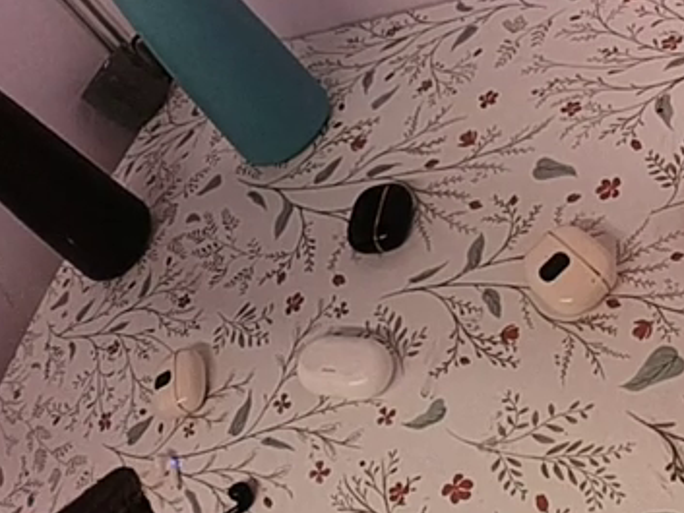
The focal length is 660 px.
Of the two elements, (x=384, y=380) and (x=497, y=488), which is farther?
(x=384, y=380)

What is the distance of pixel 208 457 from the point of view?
44.9 cm

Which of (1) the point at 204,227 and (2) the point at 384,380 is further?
(1) the point at 204,227

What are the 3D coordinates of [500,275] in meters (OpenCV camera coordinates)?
(0.096, 0.013, 0.395)

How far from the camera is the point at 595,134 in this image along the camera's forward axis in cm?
41.0

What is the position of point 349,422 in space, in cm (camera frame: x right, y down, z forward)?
(0.3, 10.3, 40.0)

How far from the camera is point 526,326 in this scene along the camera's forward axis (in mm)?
367

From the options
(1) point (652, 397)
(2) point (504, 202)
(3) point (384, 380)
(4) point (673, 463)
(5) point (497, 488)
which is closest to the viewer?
(4) point (673, 463)

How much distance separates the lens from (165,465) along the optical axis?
0.467 m

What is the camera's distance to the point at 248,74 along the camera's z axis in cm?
52.0

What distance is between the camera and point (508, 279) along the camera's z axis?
390mm

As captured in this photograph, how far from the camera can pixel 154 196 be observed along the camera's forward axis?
701mm

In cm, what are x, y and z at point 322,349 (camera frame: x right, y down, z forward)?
(-1.2, 5.8, 41.2)

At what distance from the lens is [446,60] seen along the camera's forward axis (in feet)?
1.783

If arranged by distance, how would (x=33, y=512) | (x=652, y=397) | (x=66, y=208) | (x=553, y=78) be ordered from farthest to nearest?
(x=66, y=208)
(x=33, y=512)
(x=553, y=78)
(x=652, y=397)

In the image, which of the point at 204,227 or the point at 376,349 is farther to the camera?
the point at 204,227

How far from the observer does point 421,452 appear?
1.186 feet

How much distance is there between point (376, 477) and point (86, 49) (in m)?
0.711

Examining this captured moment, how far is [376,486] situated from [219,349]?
0.617ft

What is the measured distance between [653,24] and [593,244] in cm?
20.9

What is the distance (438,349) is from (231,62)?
28.1 centimetres

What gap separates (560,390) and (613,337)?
0.130ft

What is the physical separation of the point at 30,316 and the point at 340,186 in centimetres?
48.8
